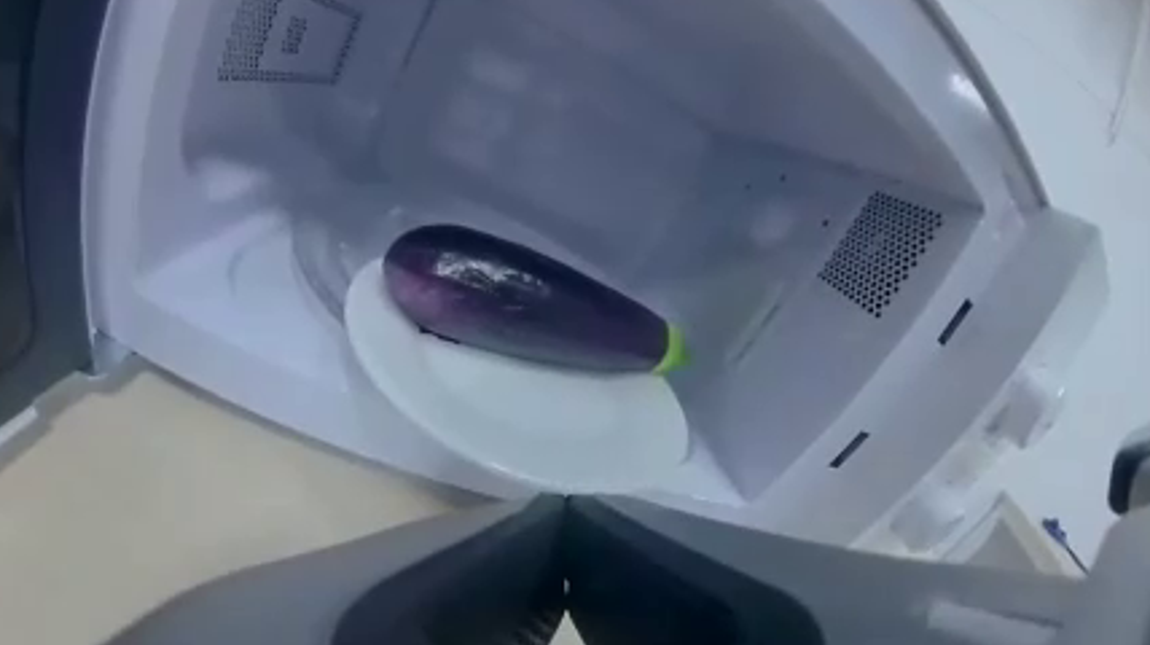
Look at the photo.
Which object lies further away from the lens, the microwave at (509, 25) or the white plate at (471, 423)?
The microwave
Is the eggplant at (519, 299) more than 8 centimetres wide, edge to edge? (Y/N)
N
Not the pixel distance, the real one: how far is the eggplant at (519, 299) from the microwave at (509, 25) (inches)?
10.4 inches
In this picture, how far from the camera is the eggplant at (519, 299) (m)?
0.145 metres
